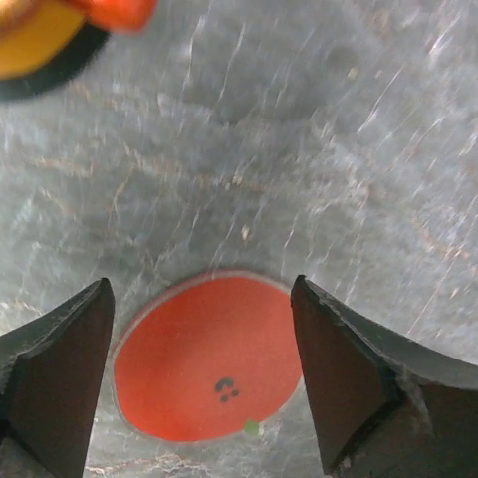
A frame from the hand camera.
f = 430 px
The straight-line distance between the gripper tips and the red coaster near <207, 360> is 0.047 m.
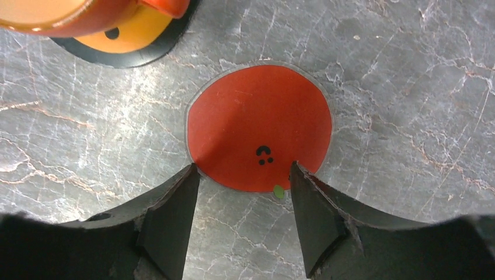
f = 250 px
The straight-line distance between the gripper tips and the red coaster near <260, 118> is 0.032 m.
